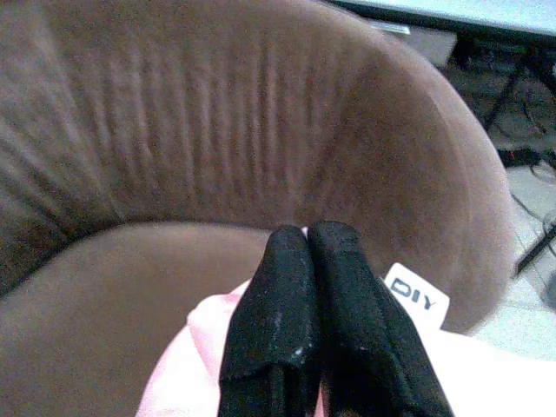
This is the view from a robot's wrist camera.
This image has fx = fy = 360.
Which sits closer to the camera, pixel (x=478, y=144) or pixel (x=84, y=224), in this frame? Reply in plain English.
Pretty sure it's pixel (x=478, y=144).
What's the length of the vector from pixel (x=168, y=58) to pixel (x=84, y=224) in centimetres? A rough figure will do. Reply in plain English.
Just about 31 cm.
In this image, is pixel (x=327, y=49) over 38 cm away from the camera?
yep
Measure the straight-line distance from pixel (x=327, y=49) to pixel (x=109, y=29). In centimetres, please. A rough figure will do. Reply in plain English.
Close to 31 cm.
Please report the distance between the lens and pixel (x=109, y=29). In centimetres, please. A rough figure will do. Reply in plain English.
Around 50 cm.
